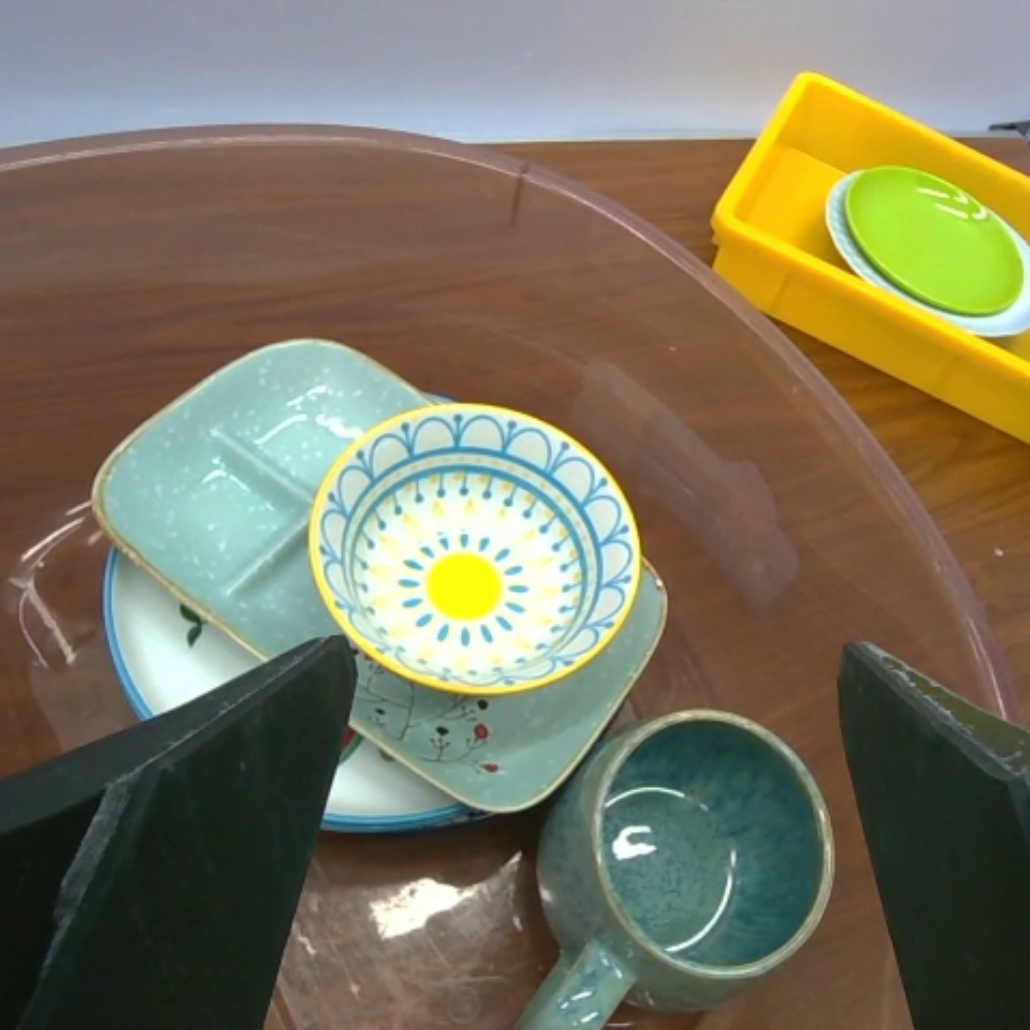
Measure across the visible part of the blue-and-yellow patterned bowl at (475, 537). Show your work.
Actual size ~ 12.1 cm
Opposite edges: (310, 548), (640, 548)
Size in the image = 640 - 310 = 330 px
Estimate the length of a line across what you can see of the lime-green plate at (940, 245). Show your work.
Actual size ~ 14.6 cm
Opposite edges: (853, 187), (1015, 296)
Size in the image = sqrt((1015 - 853)**2 + (296 - 187)**2) = 195 px
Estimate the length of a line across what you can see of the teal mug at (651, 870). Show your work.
Actual size ~ 10.6 cm
Opposite edges: (539, 870), (831, 870)
Size in the image = 831 - 539 = 292 px
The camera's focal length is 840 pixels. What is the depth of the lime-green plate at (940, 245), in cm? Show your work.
Distance from the camera = focal length * actual size / size in the image = 840 * 14.6 / 195 = 62.9 cm
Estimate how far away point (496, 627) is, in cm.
34.0
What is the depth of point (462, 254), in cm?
37.3
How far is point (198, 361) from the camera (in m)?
0.39
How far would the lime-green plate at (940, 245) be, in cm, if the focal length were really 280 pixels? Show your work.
Distance from the camera = focal length * actual size / size in the image = 280 * 14.6 / 195 = 21.0 cm
